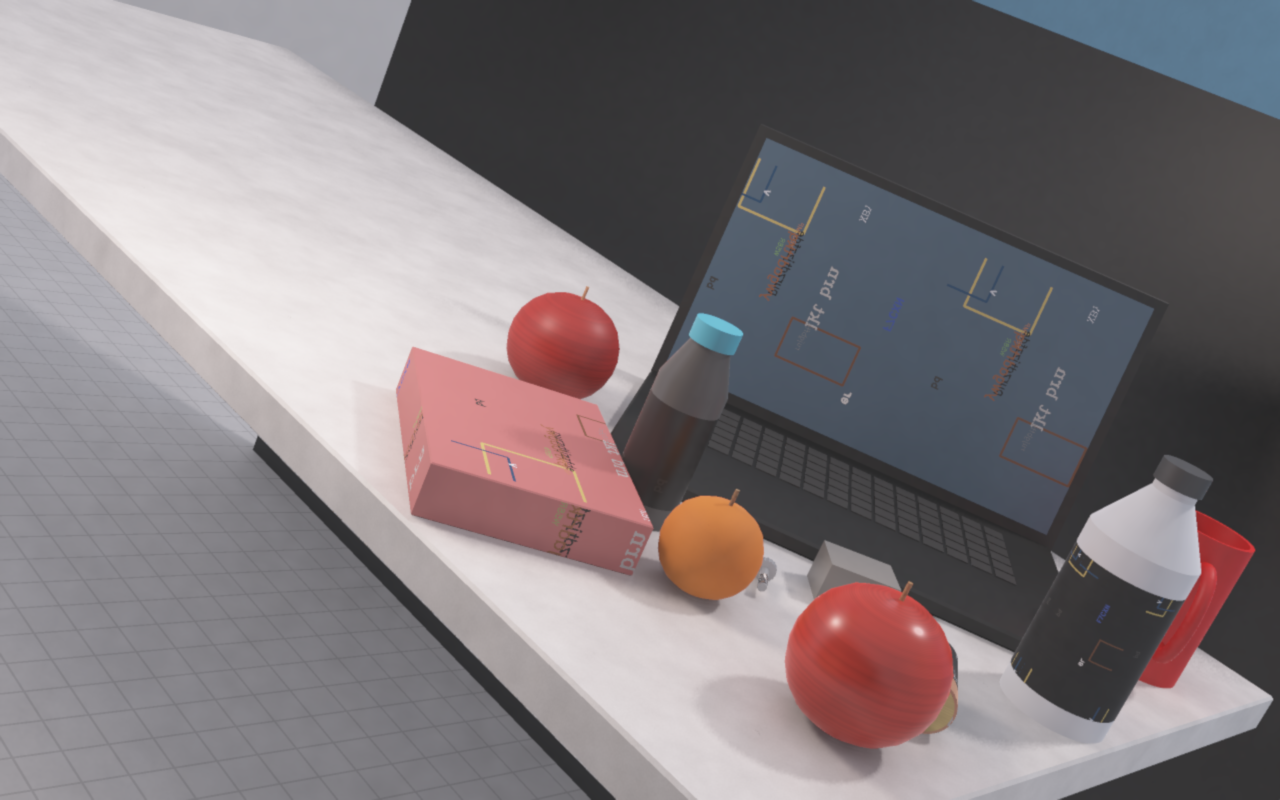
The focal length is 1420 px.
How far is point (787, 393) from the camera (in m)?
1.158
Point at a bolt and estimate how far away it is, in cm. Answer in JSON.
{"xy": [766, 573], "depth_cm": 85.6}
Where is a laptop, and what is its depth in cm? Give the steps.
Location: (904, 381)
Edges: (685, 294), (1086, 475)
Size in pixels = √((1086 − 685)² + (475 − 294)²) = 440 px
Real size ≈ 35.6 cm
Depth = focal length × real size / size in pixels = 1420 × 35.6 / 440 = 114.9 cm
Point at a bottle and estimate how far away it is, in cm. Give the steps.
Location: (680, 417)
Edges: (644, 405), (710, 435)
Size in pixels = √((710 − 644)² + (435 − 405)²) = 72 px
Real size ≈ 4.3 cm
Depth = focal length × real size / size in pixels = 1420 × 4.3 / 72 = 84.8 cm
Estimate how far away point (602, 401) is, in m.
1.073
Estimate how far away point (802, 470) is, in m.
1.074
